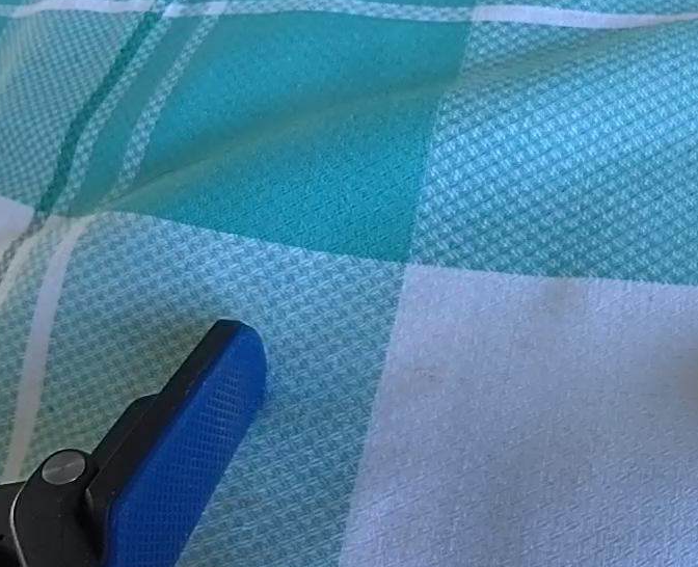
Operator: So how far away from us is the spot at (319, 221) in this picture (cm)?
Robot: 13.1
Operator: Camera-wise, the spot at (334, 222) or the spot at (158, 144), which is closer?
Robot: spot at (334, 222)
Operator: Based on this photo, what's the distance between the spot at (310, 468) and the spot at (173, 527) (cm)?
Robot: 3.1
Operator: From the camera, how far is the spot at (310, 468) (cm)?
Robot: 11.3
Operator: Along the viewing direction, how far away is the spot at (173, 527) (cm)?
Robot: 8.9
